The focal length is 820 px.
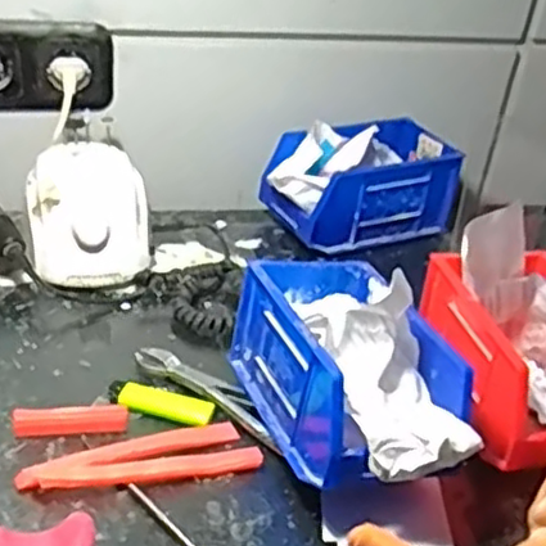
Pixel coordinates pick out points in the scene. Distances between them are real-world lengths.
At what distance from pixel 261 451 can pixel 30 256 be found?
0.28 meters

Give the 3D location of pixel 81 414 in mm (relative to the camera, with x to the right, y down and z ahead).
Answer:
(-133, 98, 560)

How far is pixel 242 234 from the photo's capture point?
819mm

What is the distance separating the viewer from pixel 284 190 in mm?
763

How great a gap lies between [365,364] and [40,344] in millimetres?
269

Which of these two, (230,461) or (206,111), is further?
(206,111)

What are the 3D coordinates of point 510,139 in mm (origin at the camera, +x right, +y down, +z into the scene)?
(274, -152, 988)

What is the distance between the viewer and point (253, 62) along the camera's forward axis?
2.672 ft

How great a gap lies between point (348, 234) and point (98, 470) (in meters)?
0.37

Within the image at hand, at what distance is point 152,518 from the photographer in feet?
1.65

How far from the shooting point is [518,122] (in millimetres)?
980

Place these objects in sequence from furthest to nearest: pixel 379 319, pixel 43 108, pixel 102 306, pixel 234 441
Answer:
pixel 43 108 > pixel 102 306 > pixel 234 441 > pixel 379 319

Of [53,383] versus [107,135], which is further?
[107,135]

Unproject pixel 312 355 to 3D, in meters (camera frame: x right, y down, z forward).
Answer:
(0.024, 0.051, 0.507)

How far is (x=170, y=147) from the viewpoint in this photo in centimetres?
84.0

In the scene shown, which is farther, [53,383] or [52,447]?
[53,383]

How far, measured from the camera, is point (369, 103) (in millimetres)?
870

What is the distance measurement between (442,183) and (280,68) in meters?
0.19

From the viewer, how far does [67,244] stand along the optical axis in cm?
68.8

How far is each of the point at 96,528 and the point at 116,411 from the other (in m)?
0.10

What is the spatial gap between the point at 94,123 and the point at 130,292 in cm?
17.7

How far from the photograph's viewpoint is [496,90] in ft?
2.89

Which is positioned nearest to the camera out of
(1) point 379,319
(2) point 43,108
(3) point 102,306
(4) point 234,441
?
(1) point 379,319
